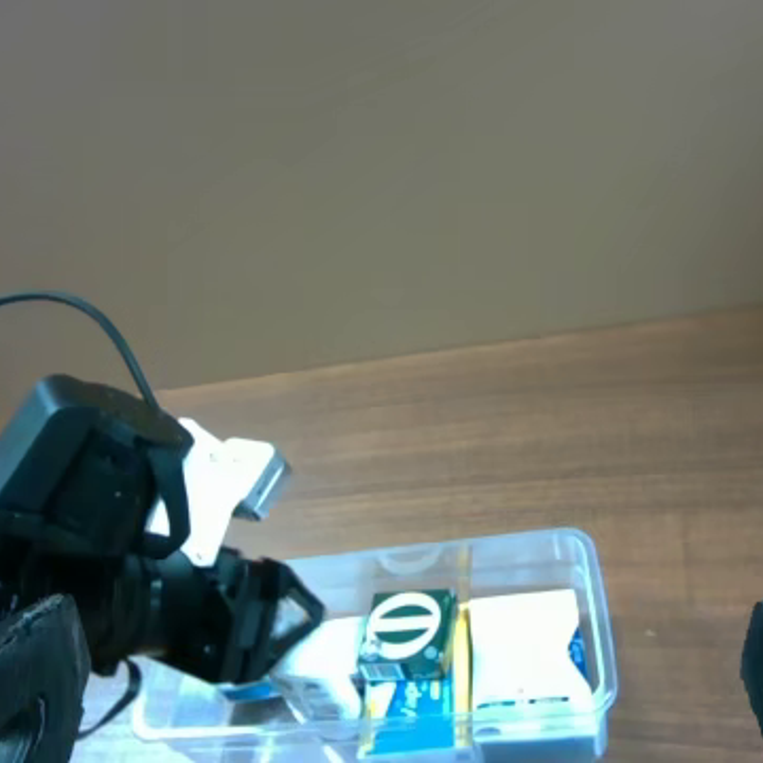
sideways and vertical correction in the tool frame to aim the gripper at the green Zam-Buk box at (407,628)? Move 2.0 cm to the left and 29.7 cm down.
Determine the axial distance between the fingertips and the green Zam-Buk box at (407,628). Something like 30.3 cm.
